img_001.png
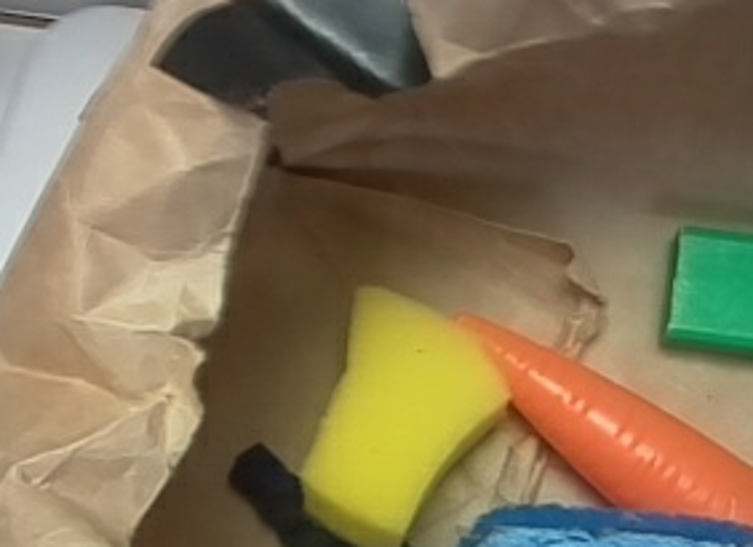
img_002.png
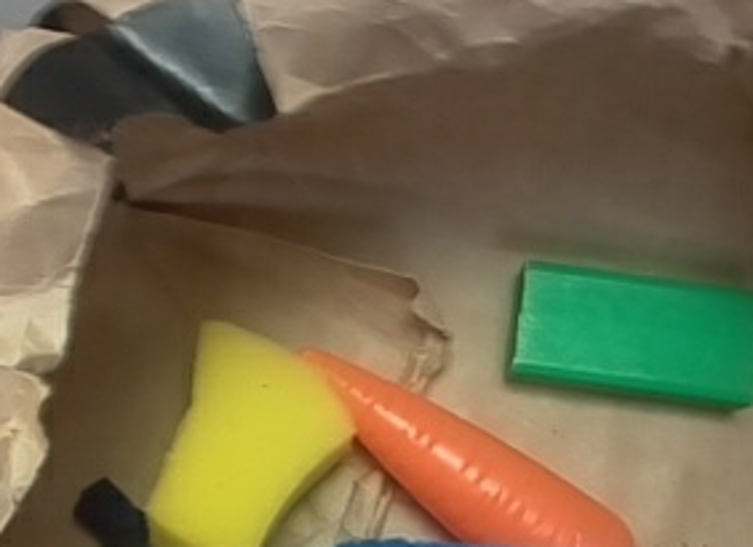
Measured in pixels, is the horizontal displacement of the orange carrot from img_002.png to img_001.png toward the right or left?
right
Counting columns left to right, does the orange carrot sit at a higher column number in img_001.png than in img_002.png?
yes
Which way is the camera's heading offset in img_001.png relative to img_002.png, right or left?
left
